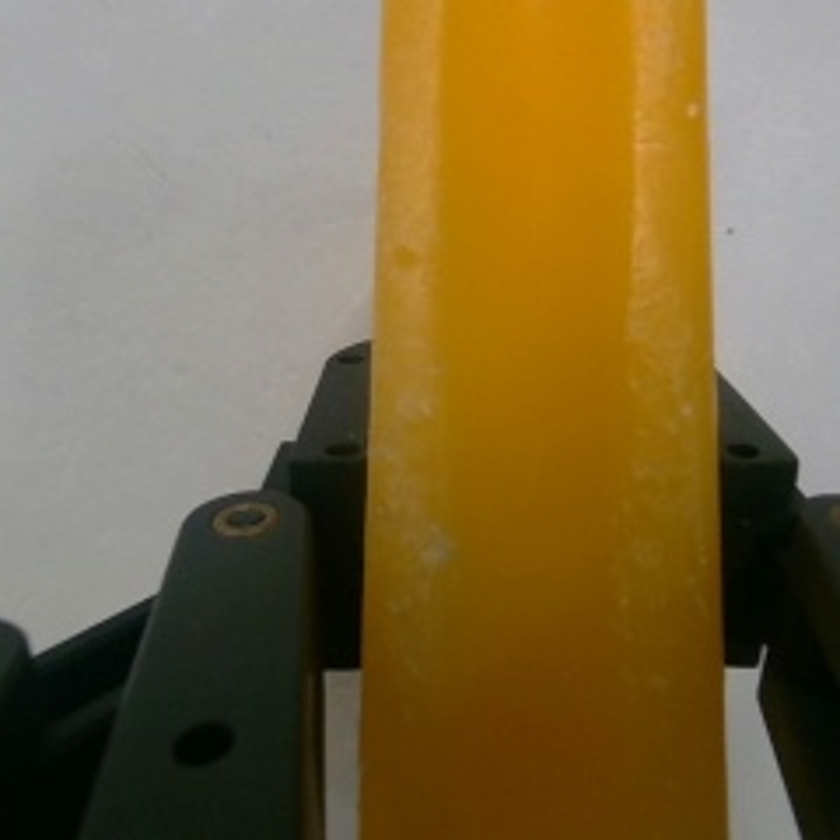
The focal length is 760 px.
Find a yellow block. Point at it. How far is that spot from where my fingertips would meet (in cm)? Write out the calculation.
Where the fingertips would meet: at (495, 387), depth ≈ 10.8 cm
Yellow block: at (540, 733), depth ≈ 6.9 cm
Ahead = object depth - fingertip depth = 6.9 - 10.8 = -3.9 cm
Right of the fingertips ≈ 0.2 cm
Down from the fingertips ≈ 3.3 cm
Total distance = sqrt(ahead^2 + right^2 + down^2) = sqrt((-3.9)^2 + 0.2^2 + 3.3^2) = 5.1 cm
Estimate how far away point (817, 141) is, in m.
0.15
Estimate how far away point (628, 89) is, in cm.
7.9
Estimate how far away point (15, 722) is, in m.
0.06
